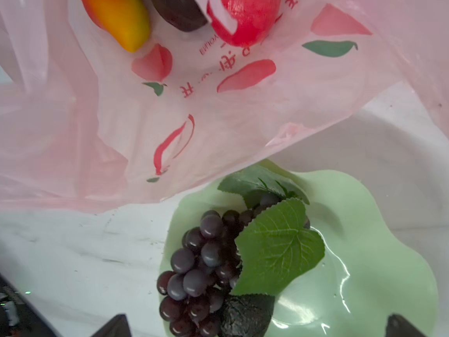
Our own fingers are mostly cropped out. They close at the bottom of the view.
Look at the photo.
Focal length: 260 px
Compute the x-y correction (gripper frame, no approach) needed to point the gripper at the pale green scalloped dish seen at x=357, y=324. Move the gripper 3.9in to the right and 5.4in down.
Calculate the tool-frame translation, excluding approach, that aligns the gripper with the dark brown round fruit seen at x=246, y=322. In gripper coordinates, pointing the fingers straight at the dark brown round fruit seen at x=246, y=322 calls for a shift of 0.2in to the left and 4.6in down.
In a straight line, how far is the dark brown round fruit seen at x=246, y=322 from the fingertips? Looks like 5.8in.
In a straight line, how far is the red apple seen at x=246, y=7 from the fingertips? Looks like 8.0in.
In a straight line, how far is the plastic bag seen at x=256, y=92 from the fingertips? Looks like 8.2in.
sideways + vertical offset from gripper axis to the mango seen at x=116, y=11 To center the mango seen at x=116, y=11 on the tool axis, the gripper moves 5.1in to the left and 4.4in up.
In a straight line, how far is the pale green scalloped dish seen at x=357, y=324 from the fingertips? Looks like 7.7in.
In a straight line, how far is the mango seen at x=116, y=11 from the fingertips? Looks like 11.4in.
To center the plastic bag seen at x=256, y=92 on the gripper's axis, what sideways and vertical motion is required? To center the plastic bag seen at x=256, y=92 on the tool axis, the gripper moves 0.2in to the right and 1.7in up.
